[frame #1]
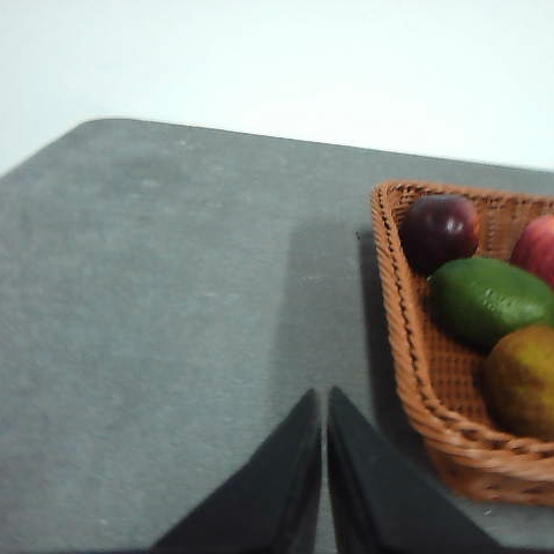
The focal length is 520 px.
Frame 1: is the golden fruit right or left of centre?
right
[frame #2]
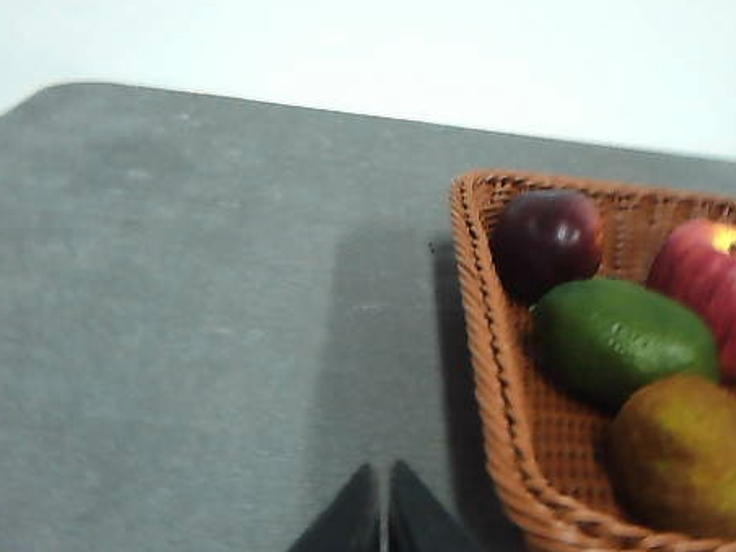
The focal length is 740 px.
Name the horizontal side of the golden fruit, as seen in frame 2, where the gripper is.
left
